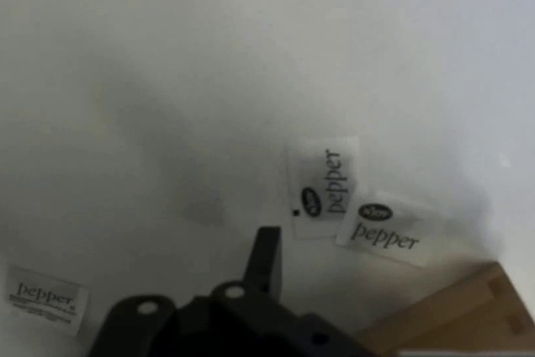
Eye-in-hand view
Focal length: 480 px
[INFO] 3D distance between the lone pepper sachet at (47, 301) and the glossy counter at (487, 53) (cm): 19.8
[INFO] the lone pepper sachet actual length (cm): 3.3
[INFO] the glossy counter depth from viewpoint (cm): 15.7
